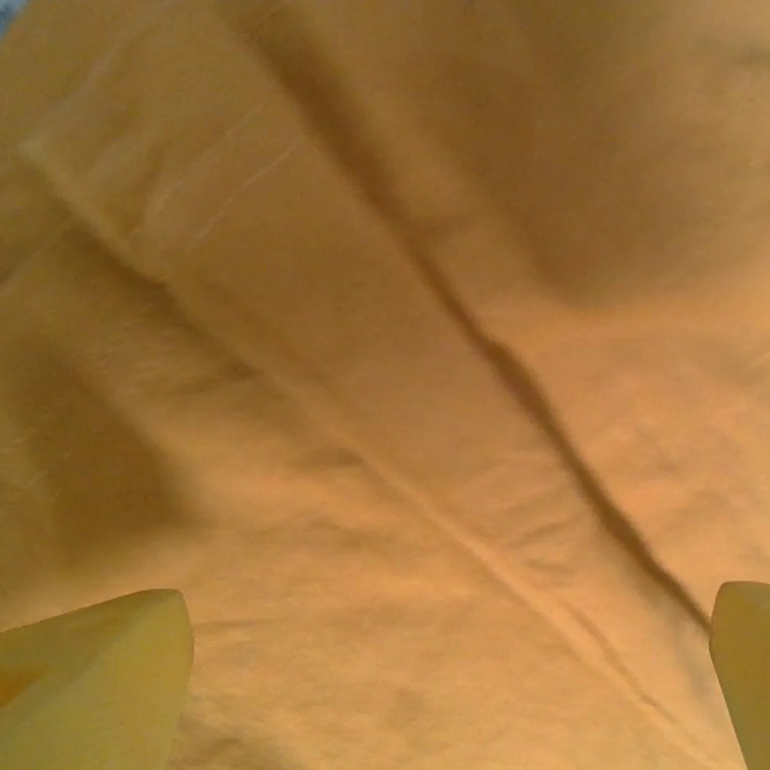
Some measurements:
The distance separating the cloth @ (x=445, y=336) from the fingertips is 2.2 in.
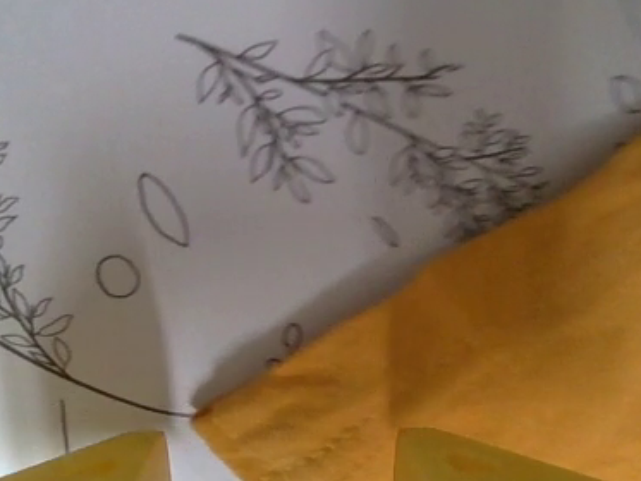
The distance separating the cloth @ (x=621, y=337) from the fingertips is 2.3 in.
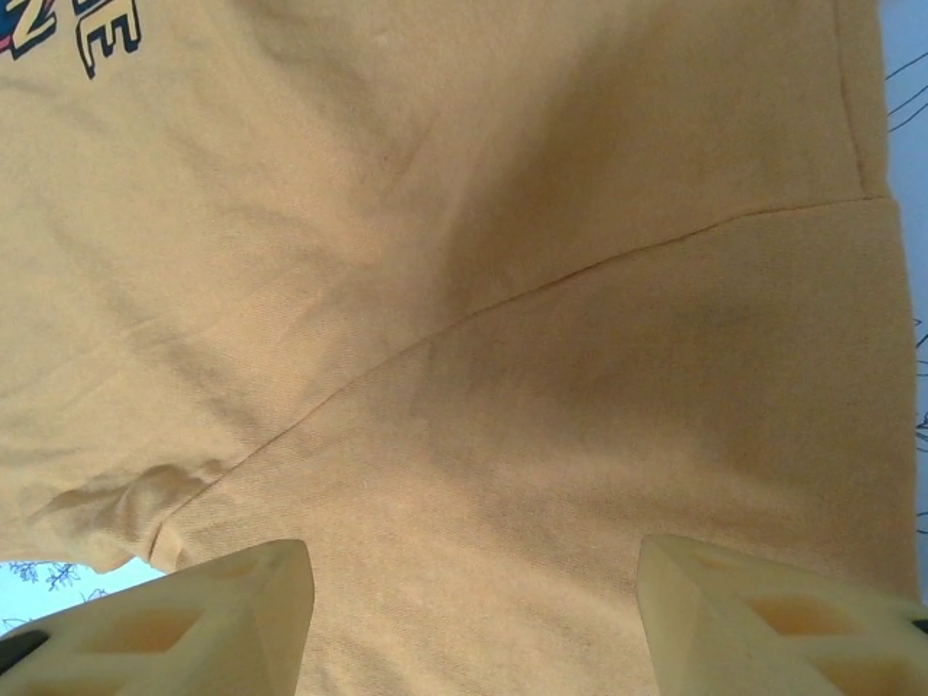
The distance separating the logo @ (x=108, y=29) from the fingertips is 7.4 in.
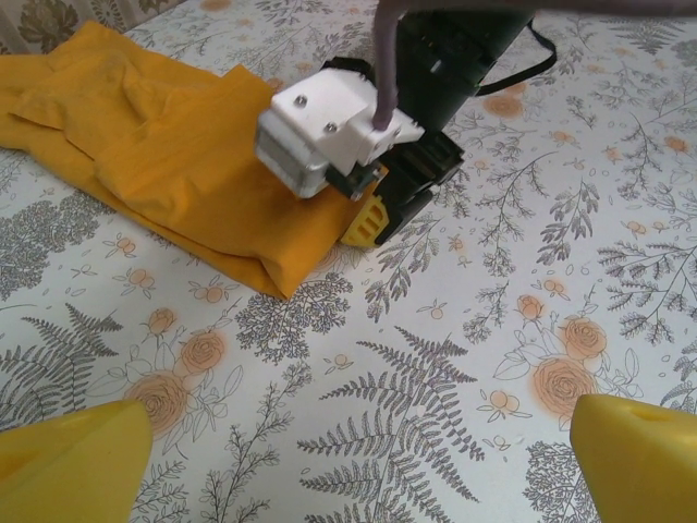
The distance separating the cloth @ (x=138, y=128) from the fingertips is 14.8 in.
